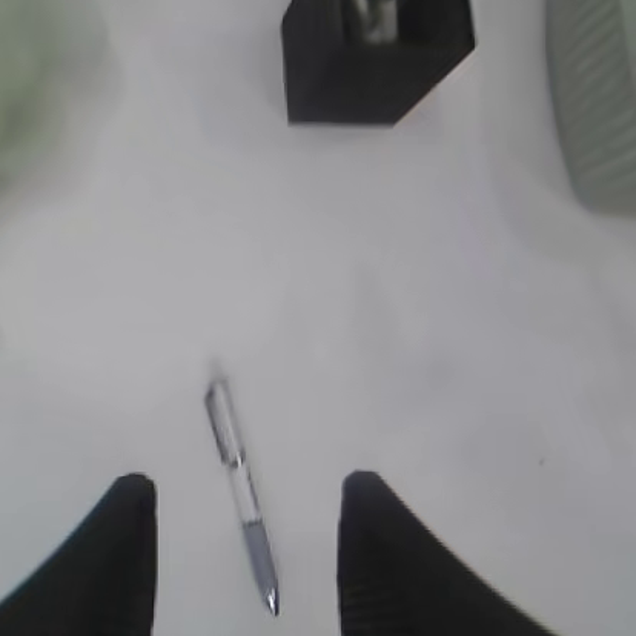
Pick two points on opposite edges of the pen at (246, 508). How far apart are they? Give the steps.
True size ≈ 13.8 cm
Edge pixels: (212, 377), (275, 615)
Apparent size = sqrt((275 - 212)^2 + (615 - 377)^2) = 246 px
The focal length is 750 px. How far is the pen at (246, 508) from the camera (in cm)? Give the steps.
Depth = focal length * true size / apparent size = 750 * 13.8 / 246 = 42.1 cm
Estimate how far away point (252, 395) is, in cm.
44.6
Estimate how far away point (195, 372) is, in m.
0.441
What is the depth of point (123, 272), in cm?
44.1
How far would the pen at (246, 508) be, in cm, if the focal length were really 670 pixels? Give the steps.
Depth = focal length * true size / apparent size = 670 * 13.8 / 246 = 37.6 cm
